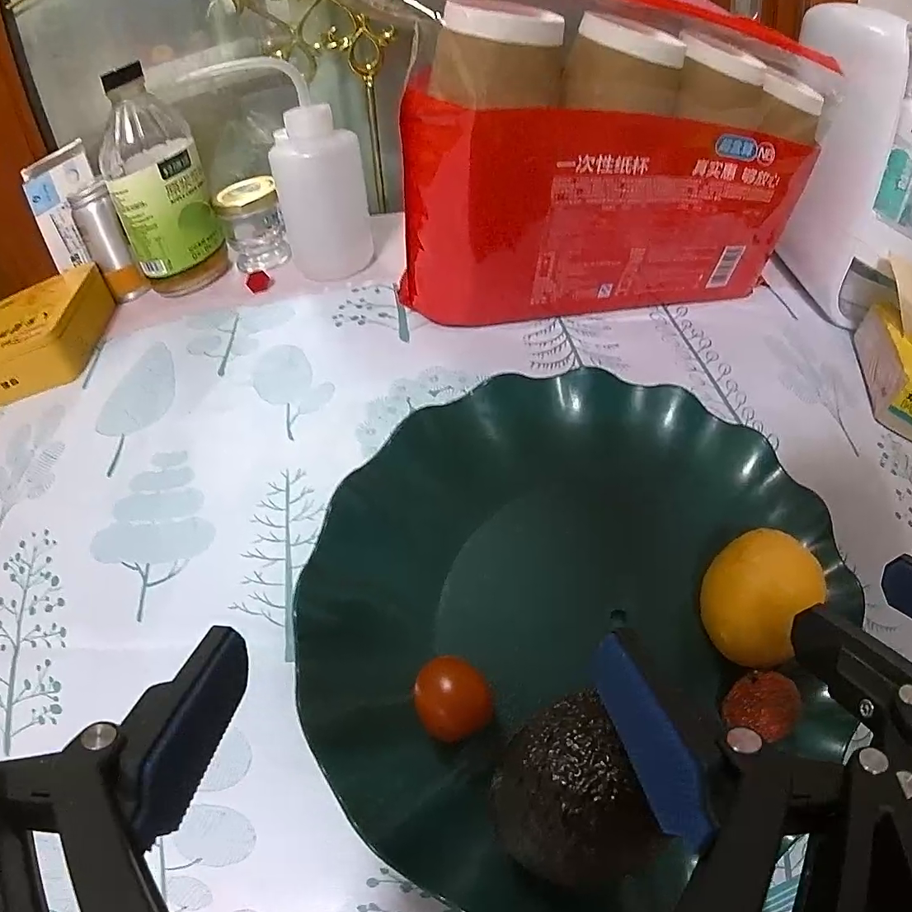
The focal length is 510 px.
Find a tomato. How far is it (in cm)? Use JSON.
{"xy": [453, 698], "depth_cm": 15.8}
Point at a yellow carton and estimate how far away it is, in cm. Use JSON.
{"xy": [27, 344], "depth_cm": 27.4}
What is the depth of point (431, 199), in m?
0.22
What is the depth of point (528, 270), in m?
0.26
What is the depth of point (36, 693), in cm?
18.6
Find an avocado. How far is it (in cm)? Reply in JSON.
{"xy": [572, 817], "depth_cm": 11.0}
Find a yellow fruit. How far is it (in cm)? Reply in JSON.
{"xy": [764, 575], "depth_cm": 14.9}
